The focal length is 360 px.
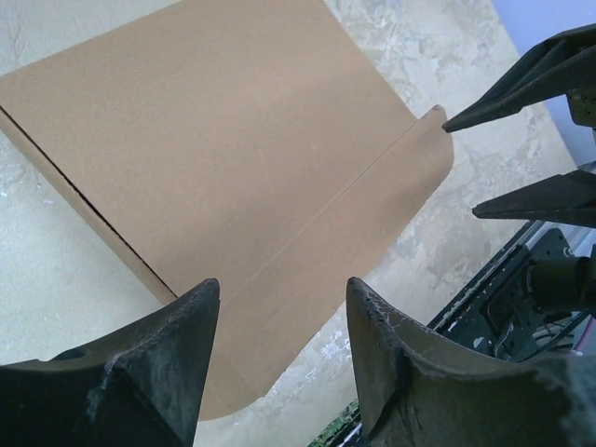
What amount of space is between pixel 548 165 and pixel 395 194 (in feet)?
1.250

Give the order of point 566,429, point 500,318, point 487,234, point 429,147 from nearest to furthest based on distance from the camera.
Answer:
point 566,429
point 429,147
point 500,318
point 487,234

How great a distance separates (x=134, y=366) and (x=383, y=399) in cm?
5.7

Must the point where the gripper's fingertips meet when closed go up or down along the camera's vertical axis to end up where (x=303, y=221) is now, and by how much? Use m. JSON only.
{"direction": "up", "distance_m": 0.029}

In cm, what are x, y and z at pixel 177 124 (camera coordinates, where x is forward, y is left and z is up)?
(23.6, 8.2, 6.7)

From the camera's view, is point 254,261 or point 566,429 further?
point 254,261

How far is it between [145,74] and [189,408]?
0.212m

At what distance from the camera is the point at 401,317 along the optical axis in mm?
102

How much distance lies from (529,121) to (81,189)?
59.1 centimetres

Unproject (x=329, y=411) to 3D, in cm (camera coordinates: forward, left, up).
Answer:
(31.6, -2.3, -16.2)

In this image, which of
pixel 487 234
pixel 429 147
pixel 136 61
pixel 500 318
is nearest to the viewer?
pixel 136 61

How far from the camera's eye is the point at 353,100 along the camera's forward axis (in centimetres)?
30.3

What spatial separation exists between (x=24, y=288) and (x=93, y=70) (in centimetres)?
14.9

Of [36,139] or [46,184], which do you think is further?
[46,184]

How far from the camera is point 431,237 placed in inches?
16.05

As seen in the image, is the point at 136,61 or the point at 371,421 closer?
the point at 371,421

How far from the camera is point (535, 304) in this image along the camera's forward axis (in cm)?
43.8

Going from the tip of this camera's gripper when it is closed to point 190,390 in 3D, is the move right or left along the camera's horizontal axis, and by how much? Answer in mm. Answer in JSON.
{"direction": "left", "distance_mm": 25}

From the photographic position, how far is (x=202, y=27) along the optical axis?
26.1cm

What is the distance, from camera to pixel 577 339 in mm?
474

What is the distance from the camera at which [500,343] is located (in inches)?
16.23

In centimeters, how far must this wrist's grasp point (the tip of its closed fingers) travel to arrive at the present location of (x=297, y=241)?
10.6

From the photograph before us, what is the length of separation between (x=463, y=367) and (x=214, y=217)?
0.193 metres

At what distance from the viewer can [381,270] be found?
368 mm

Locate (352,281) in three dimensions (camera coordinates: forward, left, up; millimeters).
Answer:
(141, -19, -21)

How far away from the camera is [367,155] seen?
0.296 meters

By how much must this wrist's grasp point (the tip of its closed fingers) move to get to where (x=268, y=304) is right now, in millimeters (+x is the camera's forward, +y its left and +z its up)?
(88, 14, -26)
